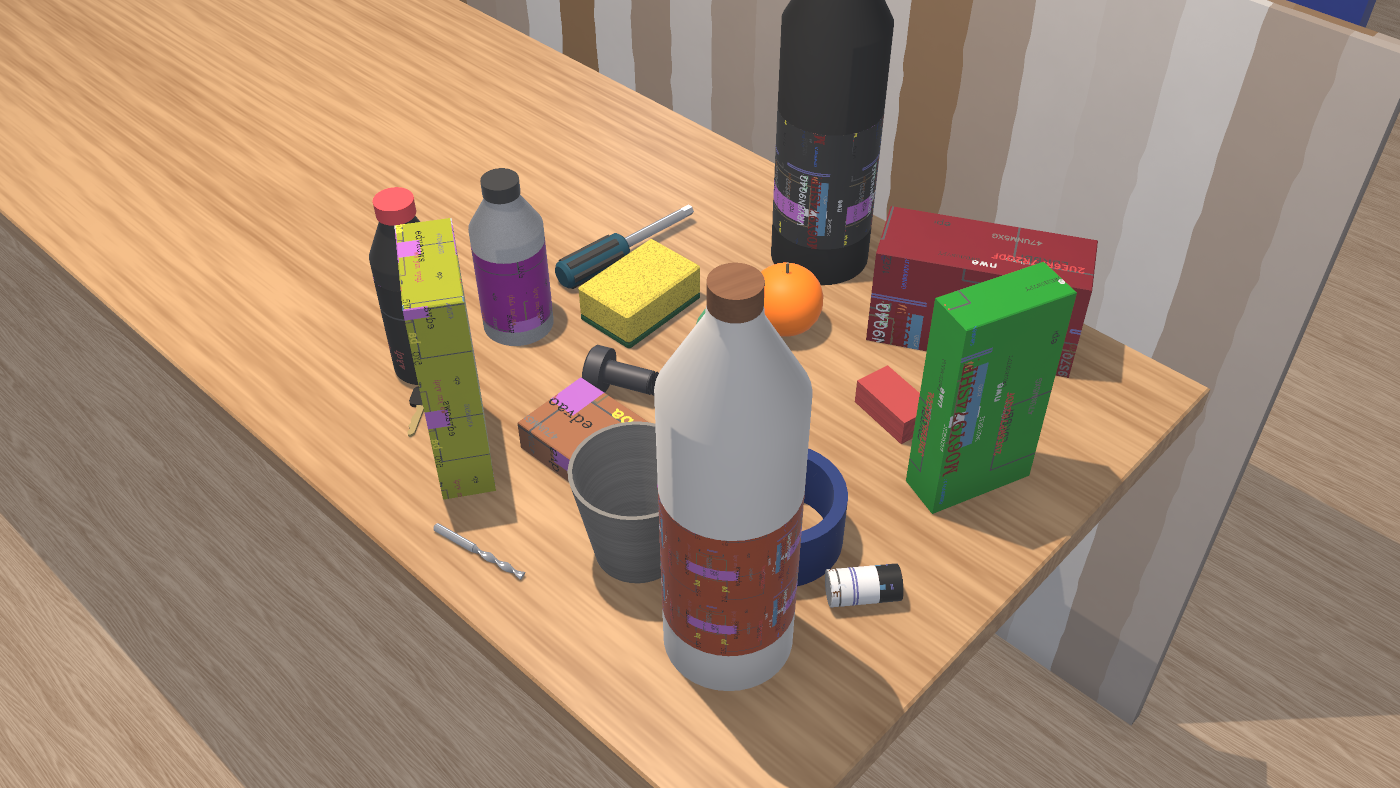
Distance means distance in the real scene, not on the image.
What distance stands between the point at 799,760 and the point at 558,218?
59.7cm

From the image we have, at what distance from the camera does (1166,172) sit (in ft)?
3.886

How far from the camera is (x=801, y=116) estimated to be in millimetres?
1041

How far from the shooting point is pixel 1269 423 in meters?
2.015

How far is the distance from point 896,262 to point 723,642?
1.204ft

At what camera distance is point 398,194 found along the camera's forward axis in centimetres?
96.9

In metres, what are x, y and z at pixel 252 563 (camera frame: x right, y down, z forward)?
(-0.626, 0.237, 1.825)

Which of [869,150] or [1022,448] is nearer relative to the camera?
[1022,448]

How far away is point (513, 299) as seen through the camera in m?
1.060

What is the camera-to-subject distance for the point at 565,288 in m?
1.149

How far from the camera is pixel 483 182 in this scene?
3.314ft

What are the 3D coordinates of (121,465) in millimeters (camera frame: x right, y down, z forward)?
(-868, 107, 1958)

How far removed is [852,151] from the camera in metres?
1.057

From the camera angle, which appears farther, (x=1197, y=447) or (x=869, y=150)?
(x=1197, y=447)

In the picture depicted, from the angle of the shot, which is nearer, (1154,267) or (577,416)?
(577,416)

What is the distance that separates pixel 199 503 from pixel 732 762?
1.322m

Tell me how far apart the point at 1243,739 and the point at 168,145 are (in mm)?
1423
